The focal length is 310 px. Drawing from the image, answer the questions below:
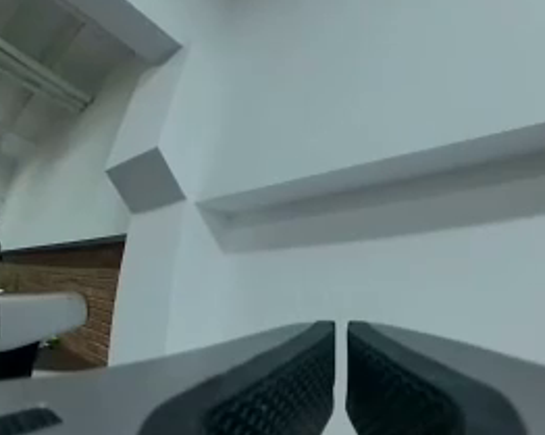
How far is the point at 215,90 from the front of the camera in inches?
49.02

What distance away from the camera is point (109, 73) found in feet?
9.16

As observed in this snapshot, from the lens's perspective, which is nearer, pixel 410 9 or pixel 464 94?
pixel 464 94

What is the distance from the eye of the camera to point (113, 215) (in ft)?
5.39

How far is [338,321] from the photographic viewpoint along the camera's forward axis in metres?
0.84

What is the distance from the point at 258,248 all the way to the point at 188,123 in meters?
0.52

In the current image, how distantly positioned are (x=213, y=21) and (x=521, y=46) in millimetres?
1387

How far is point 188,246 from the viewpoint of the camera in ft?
3.57

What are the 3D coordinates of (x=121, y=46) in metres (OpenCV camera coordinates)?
(-1.433, -1.478, 2.553)

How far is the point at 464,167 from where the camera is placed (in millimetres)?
707

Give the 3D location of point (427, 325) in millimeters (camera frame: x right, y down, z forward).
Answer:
(359, 272, 693)

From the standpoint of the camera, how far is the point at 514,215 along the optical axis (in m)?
0.61

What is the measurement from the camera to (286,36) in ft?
3.64

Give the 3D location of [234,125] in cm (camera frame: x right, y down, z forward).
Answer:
(-14.5, -32.4, 111.1)

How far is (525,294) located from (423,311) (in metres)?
0.24

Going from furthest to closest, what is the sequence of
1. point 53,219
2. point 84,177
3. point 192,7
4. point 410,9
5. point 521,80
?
point 53,219
point 84,177
point 192,7
point 410,9
point 521,80

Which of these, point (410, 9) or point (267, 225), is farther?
point (267, 225)

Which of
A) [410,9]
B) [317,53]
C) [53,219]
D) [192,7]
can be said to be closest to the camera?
[410,9]

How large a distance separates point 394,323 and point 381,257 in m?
0.17

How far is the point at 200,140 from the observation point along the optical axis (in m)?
1.17

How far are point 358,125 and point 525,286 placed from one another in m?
0.57

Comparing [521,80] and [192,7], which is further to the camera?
[192,7]

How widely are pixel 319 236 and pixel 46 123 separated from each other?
176.85 inches
